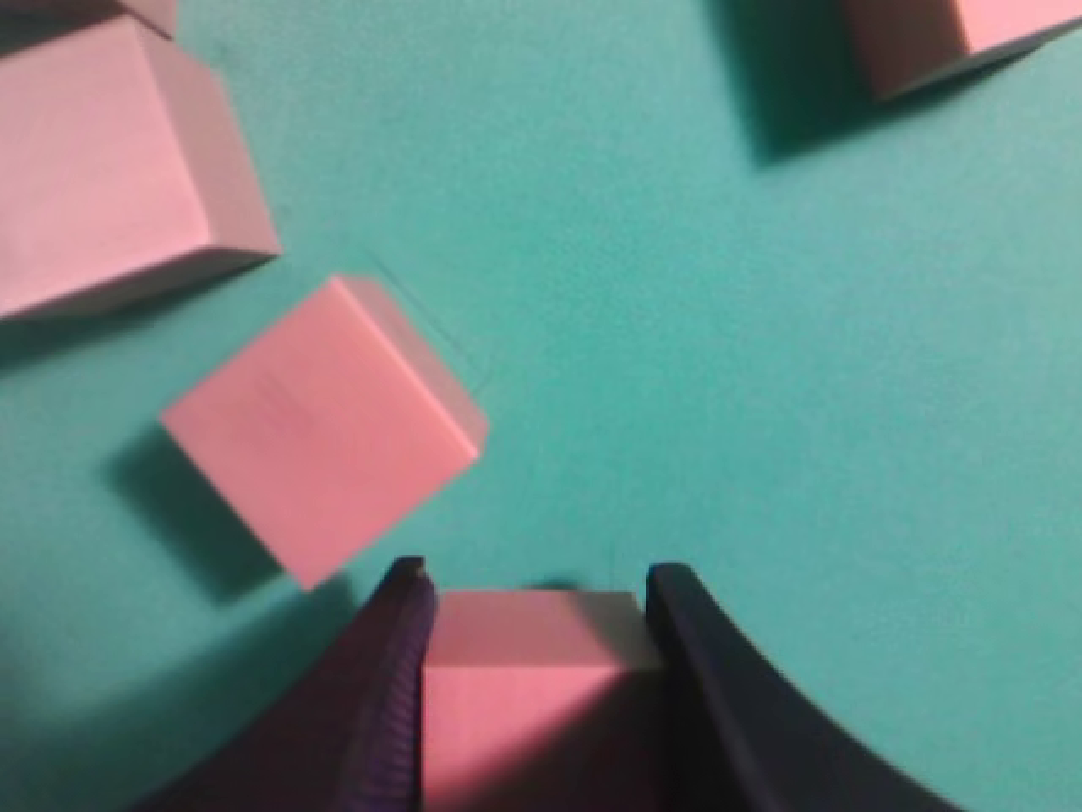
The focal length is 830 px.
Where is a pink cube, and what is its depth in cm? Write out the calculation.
Pixel: (335, 423)
Edge pixels: (259, 338), (400, 516)
Size in pixels = sqrt((400 - 259)**2 + (516 - 338)**2) = 227 px
Real size ~ 2.9 cm
Depth = focal length * real size / size in pixels = 830 * 2.9 / 227 = 10.6 cm
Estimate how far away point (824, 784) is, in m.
0.07
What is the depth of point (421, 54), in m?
0.13
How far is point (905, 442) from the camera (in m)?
0.14
